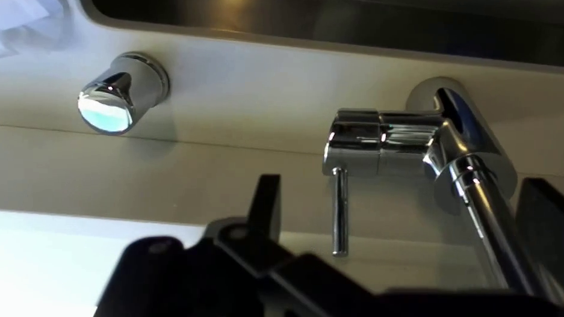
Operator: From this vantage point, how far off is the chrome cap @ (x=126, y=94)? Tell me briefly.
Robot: Depth: 30.7 centimetres.
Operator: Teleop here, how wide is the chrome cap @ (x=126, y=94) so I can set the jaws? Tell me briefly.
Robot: Approximately 4.1 centimetres.
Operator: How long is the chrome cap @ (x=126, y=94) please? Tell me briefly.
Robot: Approximately 7.2 centimetres.
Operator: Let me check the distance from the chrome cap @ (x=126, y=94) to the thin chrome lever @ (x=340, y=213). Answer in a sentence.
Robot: It's about 16.9 centimetres.
